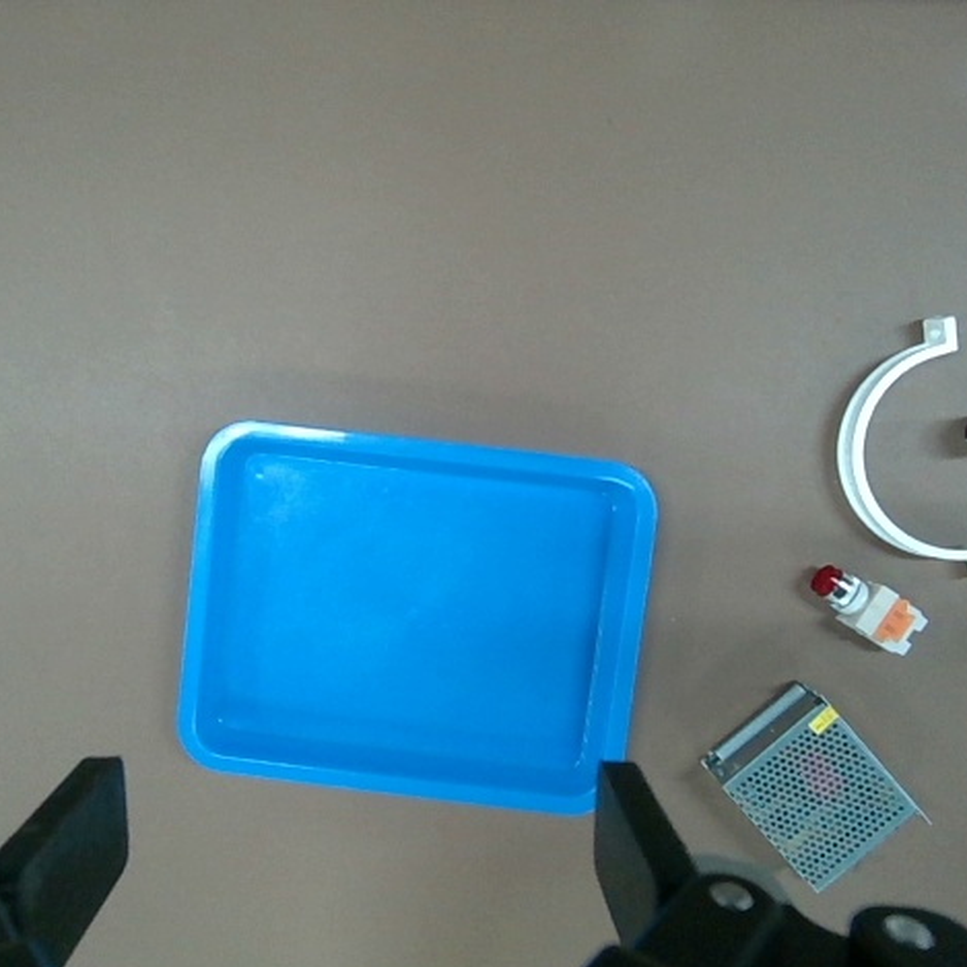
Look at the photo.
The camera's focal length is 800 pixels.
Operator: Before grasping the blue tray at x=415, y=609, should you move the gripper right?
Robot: yes
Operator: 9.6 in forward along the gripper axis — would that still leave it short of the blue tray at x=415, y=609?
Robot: yes
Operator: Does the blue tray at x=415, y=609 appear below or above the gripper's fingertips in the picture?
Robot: above
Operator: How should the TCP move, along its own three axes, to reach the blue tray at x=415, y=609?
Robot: 0.5 in right, 2.3 in down, 17.6 in forward
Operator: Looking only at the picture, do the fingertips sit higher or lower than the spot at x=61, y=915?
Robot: higher
